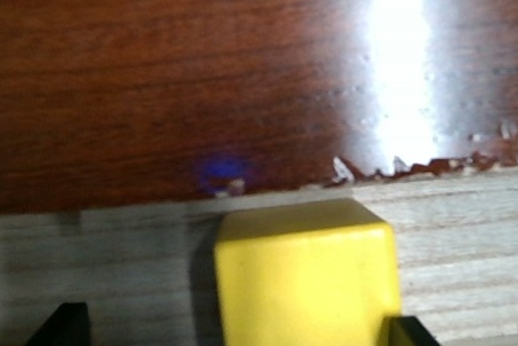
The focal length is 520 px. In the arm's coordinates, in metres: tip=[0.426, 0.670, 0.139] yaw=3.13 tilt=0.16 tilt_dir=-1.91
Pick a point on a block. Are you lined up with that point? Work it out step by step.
Block: at (310, 302)
Spot straight below the gripper: (245, 319)
Offset right in the image ~ 0.018 m
Offset up in the image ~ 0.011 m
Image right, in the arm's axes = (cos(yaw), sin(yaw)) = (cos(3.13), sin(3.13)) = (-1.000, 0.012)
Image up, in the arm's axes = (-sin(yaw), cos(yaw)) = (-0.012, -1.000)
Move = offset right * image right + offset up * image up = 0.018 * (-1.000, 0.012) + 0.011 * (-0.012, -1.000) = (-0.018, -0.011) m
New position = tip + move = (0.426, 0.670) + (-0.018, -0.011) = (0.408, 0.659) m
Length of the move = sqrt((-0.018)**2 + (-0.011)**2) = 0.021 m
Lined up (within 0.02 m)? 0.021 >= 0.02, so no
